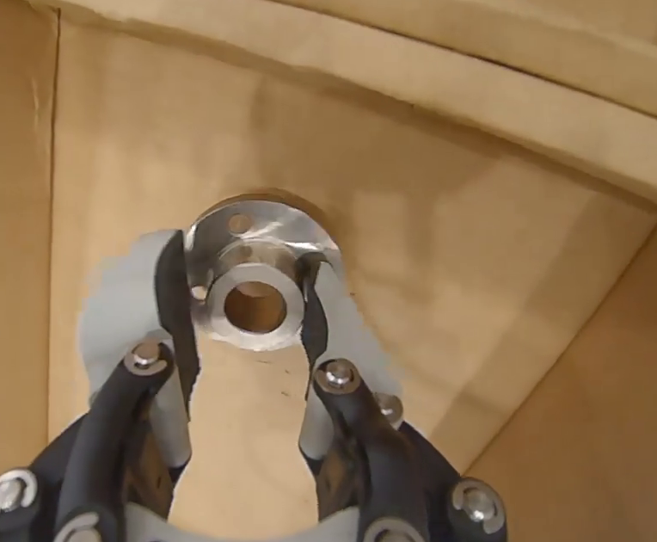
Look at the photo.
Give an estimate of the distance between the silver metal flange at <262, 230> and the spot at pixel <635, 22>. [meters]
0.109 meters

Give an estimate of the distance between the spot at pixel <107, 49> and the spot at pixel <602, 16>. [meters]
0.148 meters

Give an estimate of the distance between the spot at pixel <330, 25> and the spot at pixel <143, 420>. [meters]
0.075 meters

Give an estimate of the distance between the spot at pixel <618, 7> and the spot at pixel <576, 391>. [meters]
0.104 meters

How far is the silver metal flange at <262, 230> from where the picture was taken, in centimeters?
12.5 centimeters

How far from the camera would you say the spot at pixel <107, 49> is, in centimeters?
13.3 centimeters

